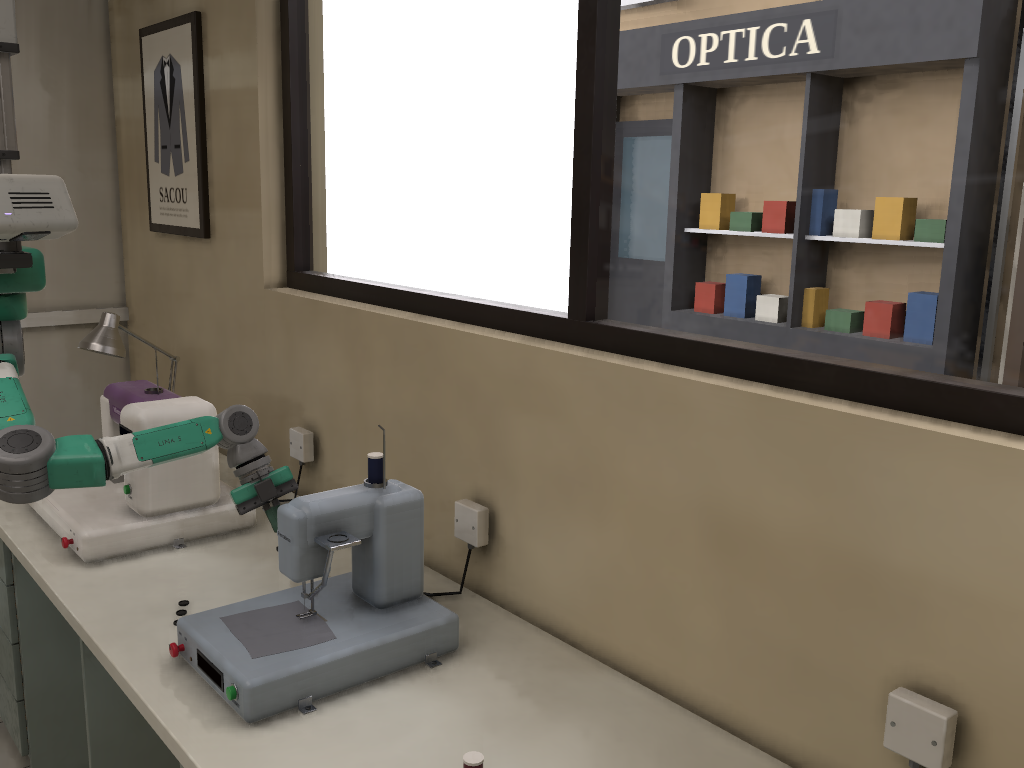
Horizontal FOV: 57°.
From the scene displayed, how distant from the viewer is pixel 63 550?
2.196 meters

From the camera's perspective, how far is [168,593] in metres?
1.980

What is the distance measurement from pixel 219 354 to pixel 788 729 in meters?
2.120

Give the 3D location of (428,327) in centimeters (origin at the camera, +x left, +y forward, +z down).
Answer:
(18.1, 206.5, -12.3)

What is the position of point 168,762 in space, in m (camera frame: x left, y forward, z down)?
(0.786, 2.176, 0.866)

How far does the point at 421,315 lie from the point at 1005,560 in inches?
53.71

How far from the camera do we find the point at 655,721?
154.2 centimetres

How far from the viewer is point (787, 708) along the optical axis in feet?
4.720

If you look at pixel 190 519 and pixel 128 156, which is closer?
pixel 190 519

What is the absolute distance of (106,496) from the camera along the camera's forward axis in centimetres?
234.7

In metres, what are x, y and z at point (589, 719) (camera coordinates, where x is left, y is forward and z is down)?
(-0.126, 1.543, 0.544)

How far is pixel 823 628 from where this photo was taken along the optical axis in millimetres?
1374

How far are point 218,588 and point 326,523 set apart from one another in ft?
1.639

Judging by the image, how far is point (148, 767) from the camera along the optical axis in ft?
7.042

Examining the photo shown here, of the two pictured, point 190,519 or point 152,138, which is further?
point 152,138

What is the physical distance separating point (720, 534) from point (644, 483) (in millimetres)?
170

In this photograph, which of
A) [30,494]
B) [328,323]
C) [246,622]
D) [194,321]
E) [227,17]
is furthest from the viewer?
[194,321]

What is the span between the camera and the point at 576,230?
5.828 feet

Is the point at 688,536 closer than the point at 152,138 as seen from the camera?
Yes

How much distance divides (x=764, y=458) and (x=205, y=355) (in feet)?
7.029

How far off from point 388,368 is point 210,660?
0.825 m

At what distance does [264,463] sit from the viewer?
1711 millimetres

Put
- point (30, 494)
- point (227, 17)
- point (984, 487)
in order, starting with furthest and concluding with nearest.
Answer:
point (227, 17) → point (30, 494) → point (984, 487)
